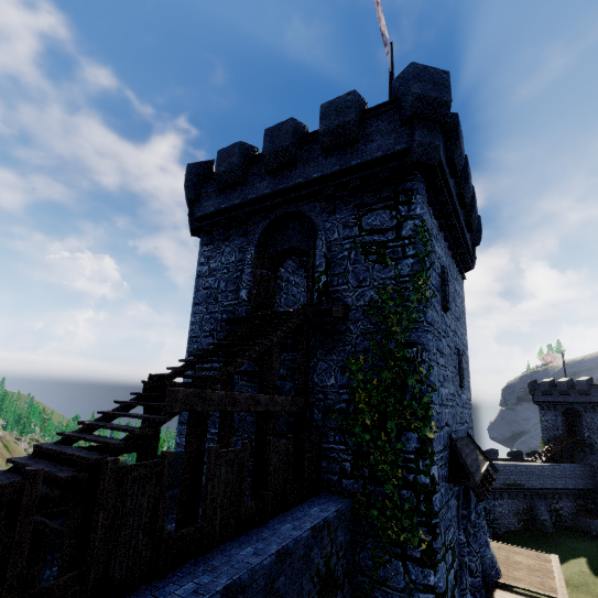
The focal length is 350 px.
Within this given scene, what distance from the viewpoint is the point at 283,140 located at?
1356 centimetres

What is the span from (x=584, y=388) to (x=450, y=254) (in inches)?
1685

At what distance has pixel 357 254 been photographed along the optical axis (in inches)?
463

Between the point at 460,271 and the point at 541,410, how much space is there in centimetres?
4567

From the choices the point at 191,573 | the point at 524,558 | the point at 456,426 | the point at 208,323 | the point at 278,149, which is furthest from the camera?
the point at 524,558

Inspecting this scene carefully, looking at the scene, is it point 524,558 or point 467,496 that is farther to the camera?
point 524,558

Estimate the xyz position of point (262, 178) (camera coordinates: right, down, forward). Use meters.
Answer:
(-1.50, -4.84, 14.38)

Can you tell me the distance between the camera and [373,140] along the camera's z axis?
39.6 feet

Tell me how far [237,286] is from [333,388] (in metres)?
5.84

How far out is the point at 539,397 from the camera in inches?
2008

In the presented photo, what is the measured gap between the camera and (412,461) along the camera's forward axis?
925cm

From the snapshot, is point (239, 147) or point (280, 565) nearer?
point (280, 565)

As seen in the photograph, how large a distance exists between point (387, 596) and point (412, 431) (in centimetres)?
410

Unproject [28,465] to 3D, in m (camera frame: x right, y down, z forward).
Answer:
(-4.03, 2.47, 4.98)

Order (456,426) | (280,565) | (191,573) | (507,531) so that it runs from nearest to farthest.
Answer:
(191,573) → (280,565) → (456,426) → (507,531)

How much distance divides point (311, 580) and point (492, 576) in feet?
37.8

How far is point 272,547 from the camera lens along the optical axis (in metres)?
6.09

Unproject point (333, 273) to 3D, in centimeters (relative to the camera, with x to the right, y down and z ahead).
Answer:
(113, -85, 1205)

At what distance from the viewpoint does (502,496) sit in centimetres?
3981

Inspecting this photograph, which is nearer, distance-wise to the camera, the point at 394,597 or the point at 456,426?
the point at 394,597

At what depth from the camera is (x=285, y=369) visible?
11990mm

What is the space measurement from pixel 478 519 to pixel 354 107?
1692cm

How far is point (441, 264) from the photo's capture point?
1292 cm
